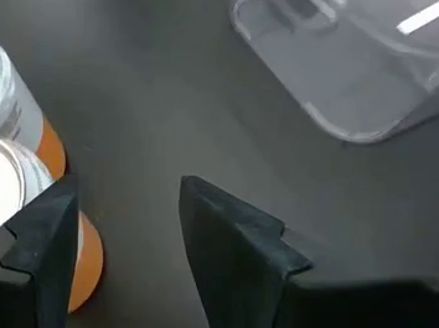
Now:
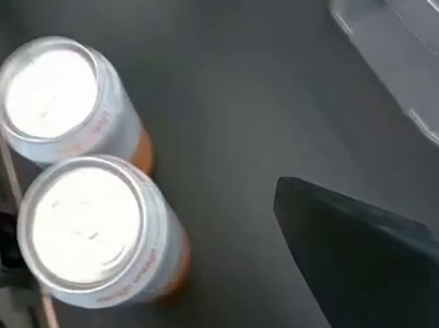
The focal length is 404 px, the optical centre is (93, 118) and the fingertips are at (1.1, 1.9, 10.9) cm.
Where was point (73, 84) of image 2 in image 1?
out of view
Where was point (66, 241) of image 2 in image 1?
out of view
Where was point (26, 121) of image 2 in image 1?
out of view
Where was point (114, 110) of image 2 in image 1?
[3, 93]
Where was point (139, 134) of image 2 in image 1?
[43, 128]
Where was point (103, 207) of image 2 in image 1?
out of view
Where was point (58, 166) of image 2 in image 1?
out of view
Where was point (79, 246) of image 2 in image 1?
out of view
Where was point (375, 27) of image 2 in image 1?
[270, 32]
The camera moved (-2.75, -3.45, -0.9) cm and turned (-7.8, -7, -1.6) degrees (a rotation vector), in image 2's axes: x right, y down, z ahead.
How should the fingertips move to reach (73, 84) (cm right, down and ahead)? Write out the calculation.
Match in image 1: out of view, so can't triangulate
Depth: about 19.3 cm
Right of the camera = (x - centre x) * depth / focal length = (73 - 93) * 19.3 / 404 = -1.0 cm
Down from the camera = (y - centre y) * depth / focal length = (84 - 118) * 19.3 / 404 = -1.6 cm
From the fingertips = (right, down, depth) - fingertips = (-1.0, -1.6, 19.3) - (1.1, 1.9, 10.9) = (-2.1, -3.5, 8.4) cm
Would closing now pinch that exact spot? no
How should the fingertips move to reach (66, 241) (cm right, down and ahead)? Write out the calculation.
Match in image 1: out of view, so can't triangulate
Depth: about 16.6 cm
Right of the camera = (x - centre x) * depth / focal length = (66 - 93) * 16.6 / 404 = -1.1 cm
Down from the camera = (y - centre y) * depth / focal length = (241 - 118) * 16.6 / 404 = 5.1 cm
From the fingertips = (right, down, depth) - fingertips = (-1.1, 5.1, 16.6) - (1.1, 1.9, 10.9) = (-2.2, 3.2, 5.7) cm
Would closing now pinch that exact spot? no
